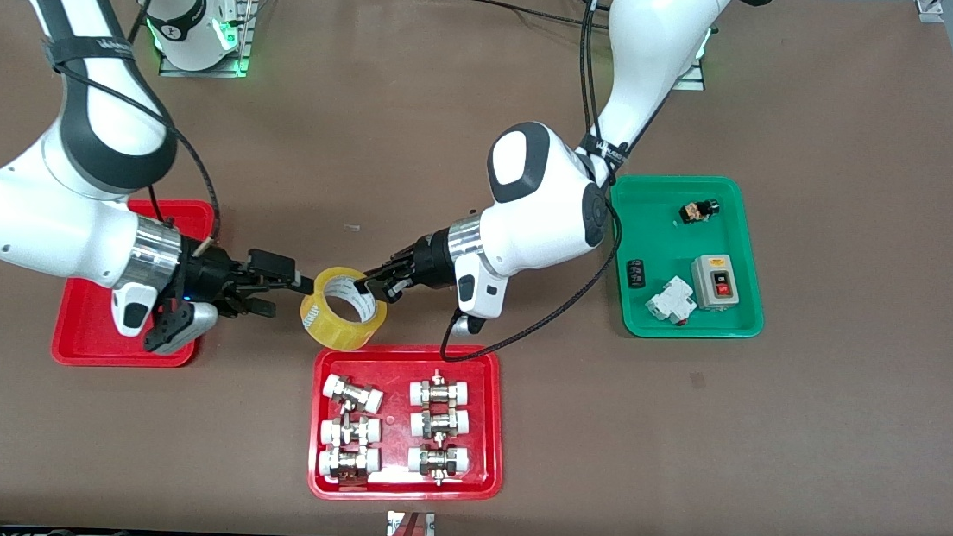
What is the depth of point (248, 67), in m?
1.28
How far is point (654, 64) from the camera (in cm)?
64.3
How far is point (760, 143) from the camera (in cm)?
120.6
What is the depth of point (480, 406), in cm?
102.9
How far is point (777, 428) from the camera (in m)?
1.02
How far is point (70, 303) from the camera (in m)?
1.08
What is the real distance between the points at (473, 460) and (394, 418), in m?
0.16
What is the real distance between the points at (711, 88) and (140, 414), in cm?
135.5
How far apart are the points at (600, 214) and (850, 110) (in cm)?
100.4
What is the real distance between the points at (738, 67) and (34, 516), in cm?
166.4
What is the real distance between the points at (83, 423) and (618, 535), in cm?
96.8
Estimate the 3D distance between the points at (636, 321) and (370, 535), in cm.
62.1
